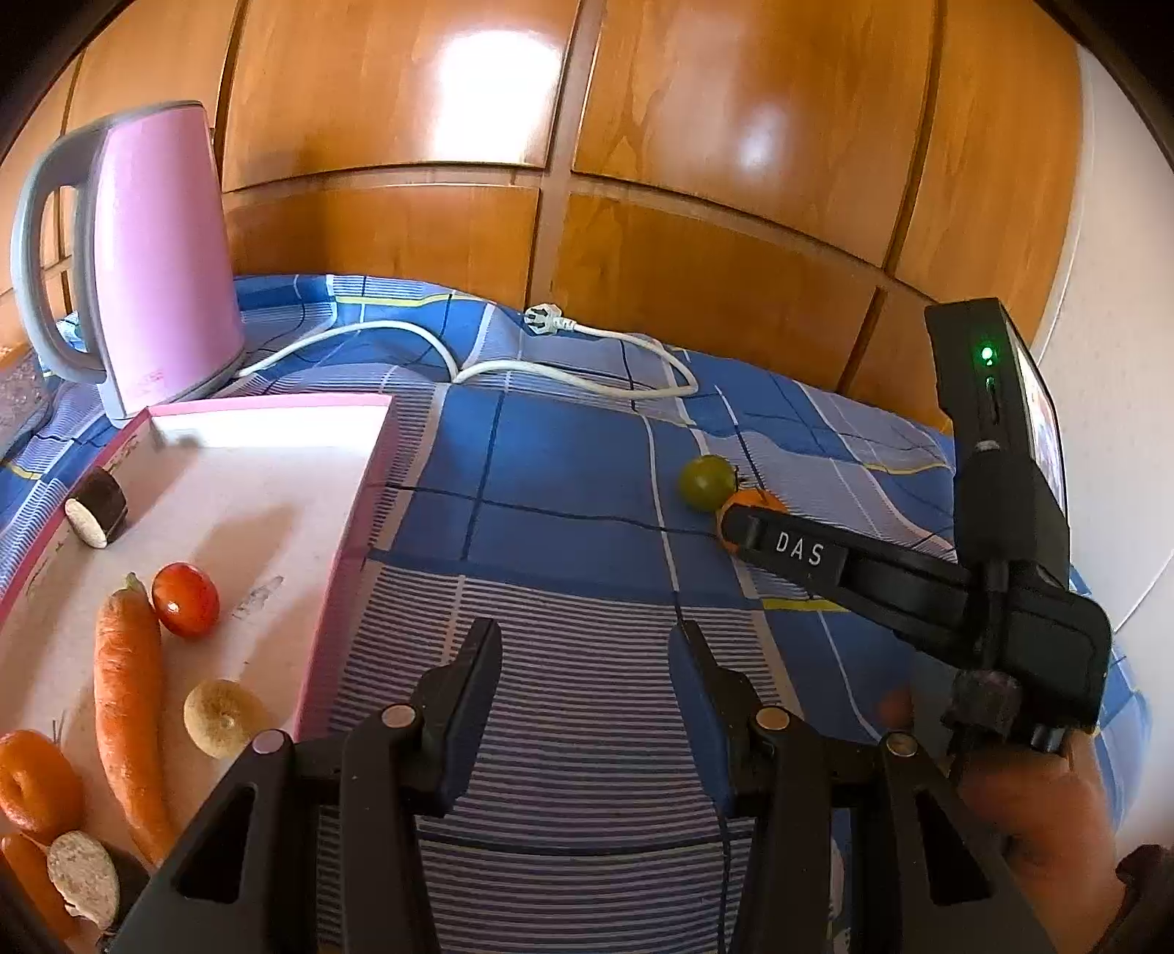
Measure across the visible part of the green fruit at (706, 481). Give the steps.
Actual size ~ 3.3 cm
Opposite edges: (686, 502), (727, 461)
Apparent size = sqrt((727 - 686)**2 + (502 - 461)**2) = 58 px
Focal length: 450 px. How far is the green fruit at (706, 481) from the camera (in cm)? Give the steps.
Depth = focal length * actual size / apparent size = 450 * 3.3 / 58 = 25.6 cm
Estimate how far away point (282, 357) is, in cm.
29.5
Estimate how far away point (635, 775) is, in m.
0.130
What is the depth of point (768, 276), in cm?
40.4
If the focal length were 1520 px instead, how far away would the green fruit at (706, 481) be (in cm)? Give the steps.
Depth = focal length * actual size / apparent size = 1520 * 3.3 / 58 = 86.5 cm
